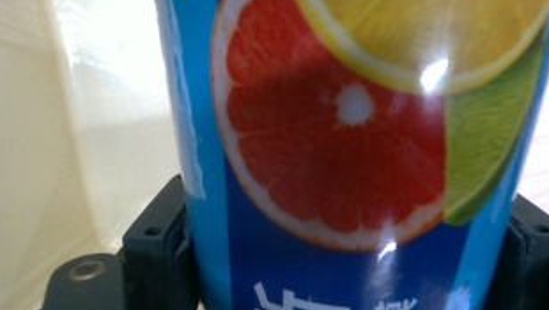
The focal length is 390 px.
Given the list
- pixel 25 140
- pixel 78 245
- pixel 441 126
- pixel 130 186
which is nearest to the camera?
pixel 441 126

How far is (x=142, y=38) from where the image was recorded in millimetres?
281

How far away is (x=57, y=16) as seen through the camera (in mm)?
271

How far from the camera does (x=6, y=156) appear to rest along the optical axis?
227mm

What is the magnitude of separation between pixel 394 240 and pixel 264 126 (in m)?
0.026

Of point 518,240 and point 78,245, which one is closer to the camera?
point 518,240

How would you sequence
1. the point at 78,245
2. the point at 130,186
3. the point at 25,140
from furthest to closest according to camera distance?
the point at 130,186 > the point at 78,245 > the point at 25,140

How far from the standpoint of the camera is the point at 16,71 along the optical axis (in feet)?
0.803

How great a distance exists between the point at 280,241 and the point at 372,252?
14 mm

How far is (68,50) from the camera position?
0.901ft

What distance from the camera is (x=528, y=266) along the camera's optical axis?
2.68 inches

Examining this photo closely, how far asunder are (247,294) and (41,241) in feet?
0.729

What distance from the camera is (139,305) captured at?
0.072 m

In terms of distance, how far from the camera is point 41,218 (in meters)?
0.242

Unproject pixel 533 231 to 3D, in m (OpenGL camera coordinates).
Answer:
(0.049, -0.014, -0.069)

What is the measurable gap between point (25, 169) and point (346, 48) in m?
0.248

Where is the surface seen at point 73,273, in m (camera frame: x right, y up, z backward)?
(-0.035, -0.021, -0.068)

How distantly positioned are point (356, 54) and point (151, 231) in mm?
51

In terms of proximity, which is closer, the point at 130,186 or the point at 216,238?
the point at 216,238

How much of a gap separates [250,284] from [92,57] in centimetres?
26.1

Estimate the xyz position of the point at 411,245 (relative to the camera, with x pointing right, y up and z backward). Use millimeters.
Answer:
(21, -14, -58)

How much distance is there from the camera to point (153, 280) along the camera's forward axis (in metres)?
0.071
